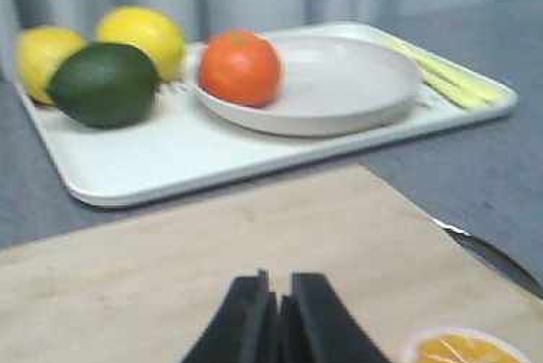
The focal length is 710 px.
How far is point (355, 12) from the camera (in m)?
0.854
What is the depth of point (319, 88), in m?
0.646
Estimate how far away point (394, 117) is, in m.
0.584
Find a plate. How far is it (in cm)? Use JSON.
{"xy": [345, 86], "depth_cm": 65.3}
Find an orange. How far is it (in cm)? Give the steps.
Pixel: (240, 64)
Edge pixels: (203, 55), (281, 81)
Size in the image = √((281 − 203)² + (81 − 55)²) = 82 px
True size ≈ 6.7 cm
Depth = focal length × true size / size in the image = 710 × 6.7 / 82 = 58.0 cm
